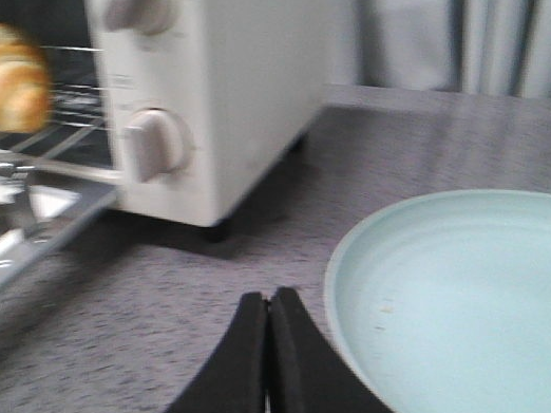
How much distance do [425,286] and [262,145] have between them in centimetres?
13.0

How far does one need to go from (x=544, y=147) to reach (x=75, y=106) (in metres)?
0.403

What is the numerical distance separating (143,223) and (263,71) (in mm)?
133

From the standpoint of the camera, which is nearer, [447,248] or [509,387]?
[509,387]

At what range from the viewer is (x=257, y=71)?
297mm

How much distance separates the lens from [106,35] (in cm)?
25.6

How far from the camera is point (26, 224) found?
0.886ft

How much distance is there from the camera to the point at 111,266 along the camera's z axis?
31.3cm

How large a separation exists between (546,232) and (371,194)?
116mm

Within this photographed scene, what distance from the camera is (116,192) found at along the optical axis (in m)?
0.306

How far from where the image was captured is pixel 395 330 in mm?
255

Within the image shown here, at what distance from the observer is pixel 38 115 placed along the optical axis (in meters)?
0.289

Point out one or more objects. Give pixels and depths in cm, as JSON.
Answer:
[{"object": "pale blue plate", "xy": [479, 307], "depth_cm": 26.6}]

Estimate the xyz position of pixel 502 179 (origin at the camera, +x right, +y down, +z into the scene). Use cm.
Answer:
(17.0, -2.1, 39.0)

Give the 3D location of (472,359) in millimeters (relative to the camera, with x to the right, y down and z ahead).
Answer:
(89, 69, 239)

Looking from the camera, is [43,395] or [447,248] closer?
[43,395]

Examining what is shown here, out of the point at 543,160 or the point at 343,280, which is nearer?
the point at 343,280

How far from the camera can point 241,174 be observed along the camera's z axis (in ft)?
1.004
